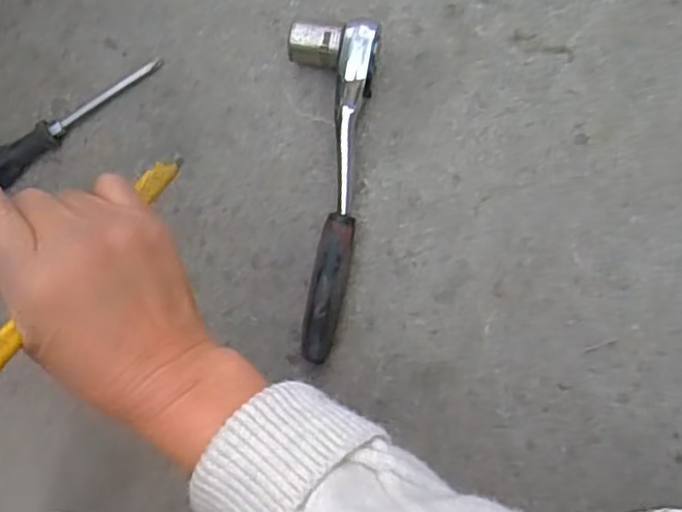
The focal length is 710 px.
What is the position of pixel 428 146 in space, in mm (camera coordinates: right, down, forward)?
(63, -80, 523)

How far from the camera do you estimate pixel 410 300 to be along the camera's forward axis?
532mm

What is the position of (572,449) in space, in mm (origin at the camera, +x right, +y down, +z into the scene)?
(170, 142, 540)

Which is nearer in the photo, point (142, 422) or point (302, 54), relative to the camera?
point (142, 422)

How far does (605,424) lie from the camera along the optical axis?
535mm

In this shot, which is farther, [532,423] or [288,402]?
[532,423]

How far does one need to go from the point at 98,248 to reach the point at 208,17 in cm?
27.8

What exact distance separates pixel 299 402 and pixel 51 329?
111 millimetres

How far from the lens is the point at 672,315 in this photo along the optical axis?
0.54 metres

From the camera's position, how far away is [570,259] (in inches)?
20.66

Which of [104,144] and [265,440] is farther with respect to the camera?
[104,144]

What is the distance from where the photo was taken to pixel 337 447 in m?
0.30

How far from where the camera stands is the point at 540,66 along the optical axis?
1.683 ft

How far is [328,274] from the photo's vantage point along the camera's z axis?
1.644 ft

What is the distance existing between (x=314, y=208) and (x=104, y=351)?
25.1 cm

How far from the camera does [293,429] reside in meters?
0.30

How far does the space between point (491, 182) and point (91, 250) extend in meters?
0.31

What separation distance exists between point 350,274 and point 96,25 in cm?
27.1

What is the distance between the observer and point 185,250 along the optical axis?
1.778ft

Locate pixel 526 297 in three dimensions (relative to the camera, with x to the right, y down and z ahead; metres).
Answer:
(0.134, 0.030, 0.527)

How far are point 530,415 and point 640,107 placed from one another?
9.20 inches
